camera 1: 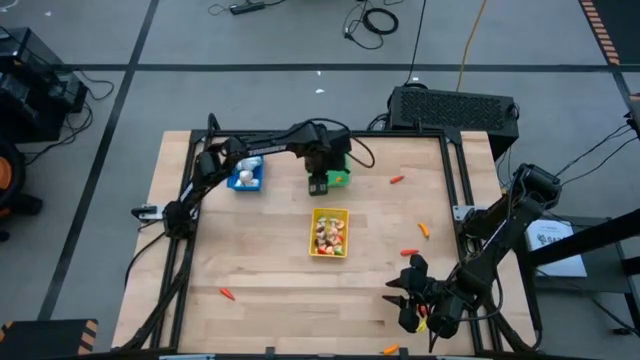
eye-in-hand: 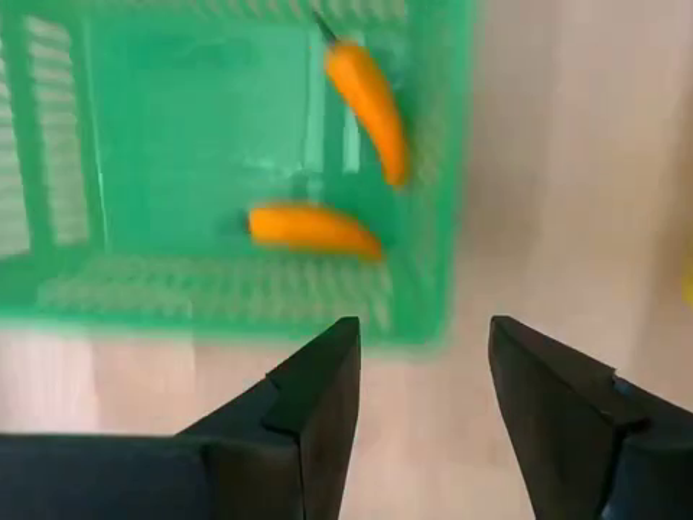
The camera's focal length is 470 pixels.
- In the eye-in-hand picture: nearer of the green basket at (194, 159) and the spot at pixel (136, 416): The green basket at (194, 159)
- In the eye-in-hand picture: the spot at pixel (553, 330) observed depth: 18.7 centimetres
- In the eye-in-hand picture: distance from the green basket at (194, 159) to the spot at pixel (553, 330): 16.0 centimetres
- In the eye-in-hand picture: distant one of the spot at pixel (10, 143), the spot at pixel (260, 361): The spot at pixel (260, 361)
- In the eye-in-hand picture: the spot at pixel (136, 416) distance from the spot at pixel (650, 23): 26.5 centimetres
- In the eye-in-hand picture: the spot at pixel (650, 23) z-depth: 15.6 centimetres
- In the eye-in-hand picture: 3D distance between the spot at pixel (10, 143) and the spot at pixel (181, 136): 5.3 centimetres
